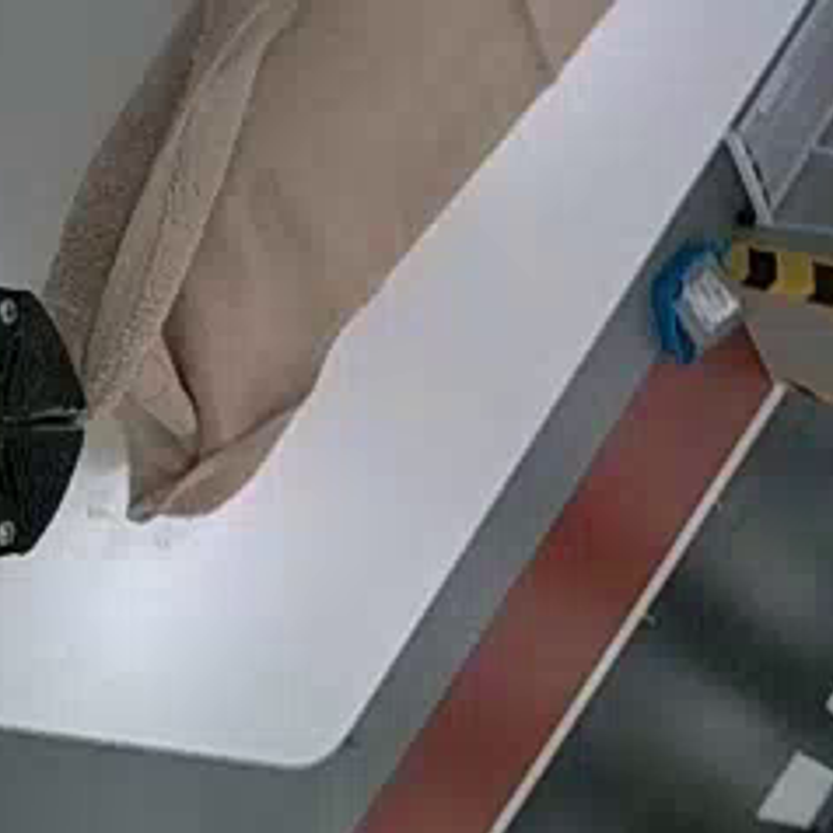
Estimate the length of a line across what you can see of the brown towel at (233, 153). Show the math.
Physical span ~ 17.1 cm
Edge pixels: (144, 86), (390, 272)
Span in the image = sqrt((390 - 144)**2 + (272 - 86)**2) = 308 px
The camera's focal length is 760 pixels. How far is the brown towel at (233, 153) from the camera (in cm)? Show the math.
Depth = focal length * physical span / span in the image = 760 * 17.1 / 308 = 42.2 cm
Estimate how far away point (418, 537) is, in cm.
59.9
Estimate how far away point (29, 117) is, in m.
0.333
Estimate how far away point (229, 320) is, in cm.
40.1
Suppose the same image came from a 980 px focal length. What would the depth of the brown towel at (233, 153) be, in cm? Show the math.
Depth = focal length * physical span / span in the image = 980 * 17.1 / 308 = 54.4 cm
